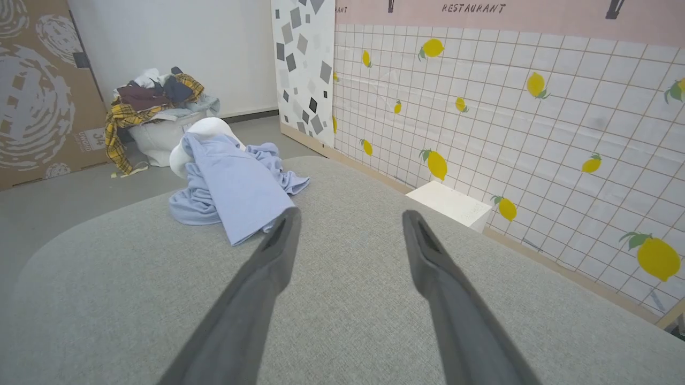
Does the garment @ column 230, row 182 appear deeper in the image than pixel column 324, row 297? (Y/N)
Y
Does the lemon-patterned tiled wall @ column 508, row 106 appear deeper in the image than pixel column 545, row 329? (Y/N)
Y
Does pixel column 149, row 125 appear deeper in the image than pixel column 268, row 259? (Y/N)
Y
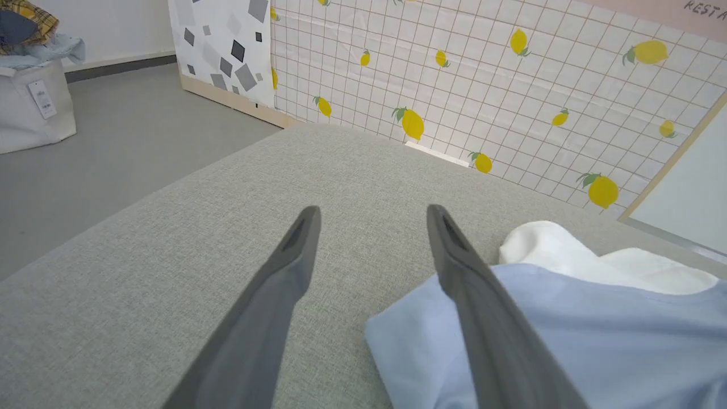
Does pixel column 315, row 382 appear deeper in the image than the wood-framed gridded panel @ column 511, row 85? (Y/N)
N
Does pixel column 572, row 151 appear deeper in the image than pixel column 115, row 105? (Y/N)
N
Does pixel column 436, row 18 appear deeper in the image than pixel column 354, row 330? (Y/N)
Y
